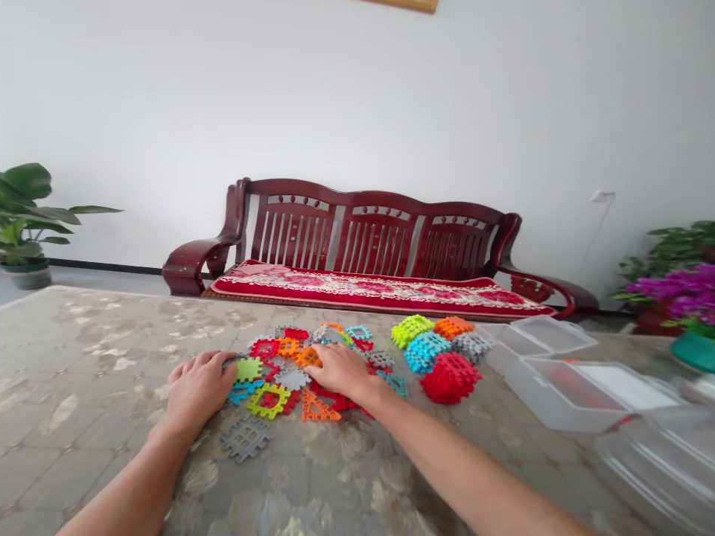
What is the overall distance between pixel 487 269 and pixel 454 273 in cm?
21.2

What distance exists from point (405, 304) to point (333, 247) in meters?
0.633

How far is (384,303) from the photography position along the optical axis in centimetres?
102.6

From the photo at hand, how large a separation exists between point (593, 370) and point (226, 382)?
2.186 feet

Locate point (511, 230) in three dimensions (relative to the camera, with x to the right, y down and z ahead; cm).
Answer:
(92.8, -31.2, 155.7)

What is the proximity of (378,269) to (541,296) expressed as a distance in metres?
0.838

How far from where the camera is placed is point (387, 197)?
140.5 centimetres

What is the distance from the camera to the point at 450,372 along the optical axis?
0.407 meters

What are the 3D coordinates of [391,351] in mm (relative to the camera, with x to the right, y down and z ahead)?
(73, 251, 547)

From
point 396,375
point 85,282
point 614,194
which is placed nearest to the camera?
point 396,375

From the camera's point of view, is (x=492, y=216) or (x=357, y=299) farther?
(x=492, y=216)

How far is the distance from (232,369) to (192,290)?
0.649m

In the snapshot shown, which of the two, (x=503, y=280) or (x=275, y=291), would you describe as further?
(x=503, y=280)

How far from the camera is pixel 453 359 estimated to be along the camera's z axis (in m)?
0.435

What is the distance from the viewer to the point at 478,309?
116.1cm

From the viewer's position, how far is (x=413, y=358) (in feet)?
1.647

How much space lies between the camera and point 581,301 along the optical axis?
1.176 meters

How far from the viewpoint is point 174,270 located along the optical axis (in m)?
0.768

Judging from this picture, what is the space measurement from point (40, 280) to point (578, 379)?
2526 millimetres

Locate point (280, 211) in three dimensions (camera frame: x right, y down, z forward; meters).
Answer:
(-0.449, -0.434, 1.291)

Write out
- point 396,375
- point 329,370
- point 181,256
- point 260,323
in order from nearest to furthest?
point 329,370
point 396,375
point 260,323
point 181,256

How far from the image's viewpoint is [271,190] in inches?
47.91
